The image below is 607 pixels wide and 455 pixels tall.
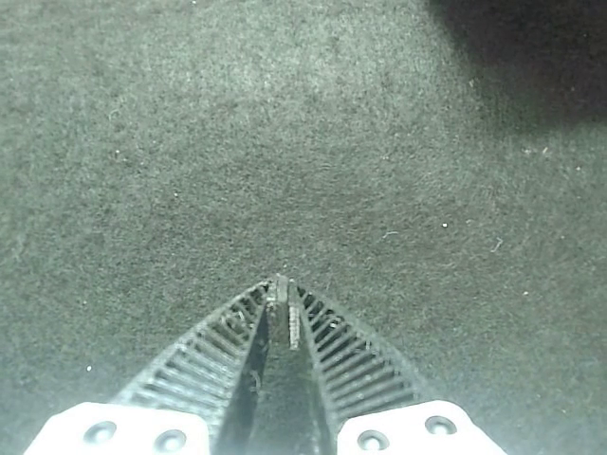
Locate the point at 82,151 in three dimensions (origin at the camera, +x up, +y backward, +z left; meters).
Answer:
(0.024, -0.154, 0.077)

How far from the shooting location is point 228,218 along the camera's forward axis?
147mm

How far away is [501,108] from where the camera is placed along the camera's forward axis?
145 mm

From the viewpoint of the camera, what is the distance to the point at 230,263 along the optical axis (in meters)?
0.145

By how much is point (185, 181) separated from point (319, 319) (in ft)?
0.243

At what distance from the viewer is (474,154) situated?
14.4 centimetres

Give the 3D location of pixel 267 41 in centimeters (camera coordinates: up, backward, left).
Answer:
(6.4, -15.4, 1.1)

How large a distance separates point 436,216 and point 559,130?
0.161 feet

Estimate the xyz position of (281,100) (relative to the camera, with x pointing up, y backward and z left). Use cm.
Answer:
(4.2, -15.1, 0.6)

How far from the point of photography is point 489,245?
140 mm

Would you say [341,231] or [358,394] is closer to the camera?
[358,394]

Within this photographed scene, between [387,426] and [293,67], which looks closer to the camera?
[387,426]

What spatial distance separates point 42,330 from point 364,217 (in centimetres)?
11.6

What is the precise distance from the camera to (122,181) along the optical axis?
0.498 feet

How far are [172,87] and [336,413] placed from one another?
12.4 cm

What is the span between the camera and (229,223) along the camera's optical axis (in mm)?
147

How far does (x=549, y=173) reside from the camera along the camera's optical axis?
14.1cm

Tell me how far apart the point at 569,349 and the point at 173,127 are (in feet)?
0.489

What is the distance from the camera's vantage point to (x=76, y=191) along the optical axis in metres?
0.153

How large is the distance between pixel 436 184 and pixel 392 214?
0.059ft

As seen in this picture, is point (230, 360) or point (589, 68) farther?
point (589, 68)
